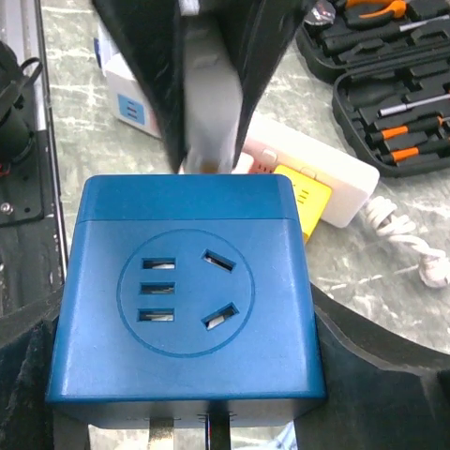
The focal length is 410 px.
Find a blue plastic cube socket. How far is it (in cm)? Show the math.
Location: (187, 342)
Opposite edges: (63, 302), (312, 300)
Apparent size = sqrt((312 - 63)**2 + (302 - 300)**2) = 249 px
True size ~ 5.7 cm
Depth = focal length * true size / apparent size = 410 * 5.7 / 249 = 9.4 cm
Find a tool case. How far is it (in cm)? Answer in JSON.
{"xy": [399, 69], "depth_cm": 50.4}
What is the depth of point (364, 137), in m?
0.475
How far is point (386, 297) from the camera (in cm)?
41.7
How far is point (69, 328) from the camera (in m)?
0.090
